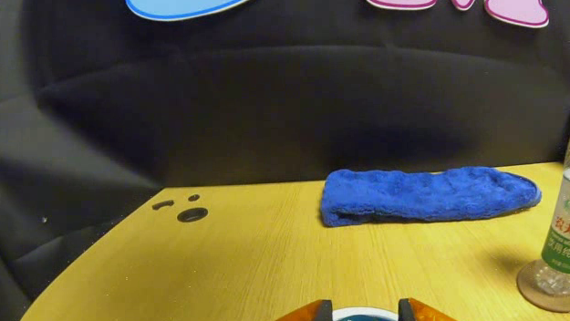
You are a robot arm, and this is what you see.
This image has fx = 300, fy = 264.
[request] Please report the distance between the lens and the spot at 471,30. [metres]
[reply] 0.353 m
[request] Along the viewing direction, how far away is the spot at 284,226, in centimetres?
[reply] 41.3 cm
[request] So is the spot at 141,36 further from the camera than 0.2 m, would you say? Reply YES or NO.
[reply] YES
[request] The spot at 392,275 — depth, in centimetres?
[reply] 26.1 cm
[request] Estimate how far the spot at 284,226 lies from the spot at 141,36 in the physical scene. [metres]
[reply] 0.430 m
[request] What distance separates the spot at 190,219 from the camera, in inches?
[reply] 18.6 in
